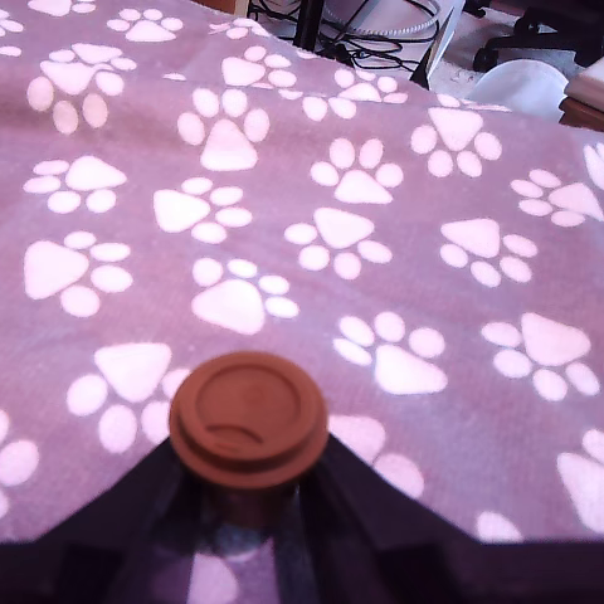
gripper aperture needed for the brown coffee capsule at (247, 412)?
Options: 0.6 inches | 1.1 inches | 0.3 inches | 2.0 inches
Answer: 1.1 inches
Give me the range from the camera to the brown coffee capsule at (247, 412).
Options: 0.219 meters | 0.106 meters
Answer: 0.106 meters
